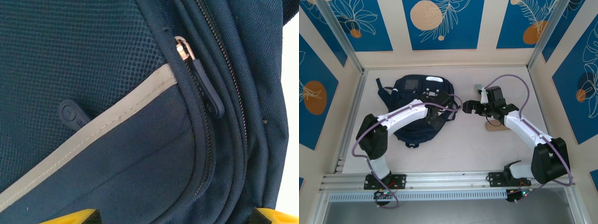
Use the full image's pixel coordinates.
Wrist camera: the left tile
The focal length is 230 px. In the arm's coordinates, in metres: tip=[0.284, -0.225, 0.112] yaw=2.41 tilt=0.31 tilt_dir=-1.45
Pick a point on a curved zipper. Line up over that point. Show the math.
Curved zipper: at (208, 144)
Going straight down, the gripper lands at: (184, 199)
Offset right in the image ≈ 0.011 m
Offset up in the image ≈ 0.028 m
Image right, in the arm's axes = (cos(yaw), sin(yaw)) = (cos(2.41), sin(2.41)) = (-0.744, 0.668)
Image up, in the arm's axes = (-sin(yaw), cos(yaw)) = (-0.668, -0.744)
Move = offset right × image right + offset up × image up = 0.011 × (-0.744, 0.668) + 0.028 × (-0.668, -0.744) = (-0.027, -0.013) m
Target = tip + move = (0.284, -0.225) + (-0.027, -0.013) = (0.257, -0.238) m
Length of the move = √((-0.027)² + (-0.013)²) = 0.030 m
Lined up before the move (within 0.02 m)? 0.030 ≥ 0.02, so no
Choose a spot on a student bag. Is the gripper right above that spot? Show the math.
Student bag: at (132, 172)
Going straight down, the gripper lands at: (184, 199)
Offset right in the image ≈ -0.026 m
Offset up in the image ≈ 0.013 m
Image right, in the arm's axes = (cos(yaw), sin(yaw)) = (cos(2.41), sin(2.41)) = (-0.744, 0.668)
Image up, in the arm's axes = (-sin(yaw), cos(yaw)) = (-0.668, -0.744)
Move = offset right × image right + offset up × image up = -0.026 × (-0.744, 0.668) + 0.013 × (-0.668, -0.744) = (0.011, -0.027) m
Target = tip + move = (0.284, -0.225) + (0.011, -0.027) = (0.295, -0.252) m
Length of the move = √(0.011² + (-0.027)²) = 0.029 m
Lined up (within 0.02 m)? 0.029 ≥ 0.02, so no
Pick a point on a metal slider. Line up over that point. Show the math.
Metal slider: at (183, 48)
Going straight down, the gripper lands at: (184, 199)
Offset right in the image ≈ -0.001 m
Offset up in the image ≈ 0.070 m
Image right, in the arm's axes = (cos(yaw), sin(yaw)) = (cos(2.41), sin(2.41)) = (-0.744, 0.668)
Image up, in the arm's axes = (-sin(yaw), cos(yaw)) = (-0.668, -0.744)
Move = offset right × image right + offset up × image up = -0.001 × (-0.744, 0.668) + 0.070 × (-0.668, -0.744) = (-0.046, -0.053) m
Target = tip + move = (0.284, -0.225) + (-0.046, -0.053) = (0.238, -0.278) m
Length of the move = √((-0.046)² + (-0.053)²) = 0.070 m
Lined up before the move (within 0.02 m)? 0.070 ≥ 0.02, so no
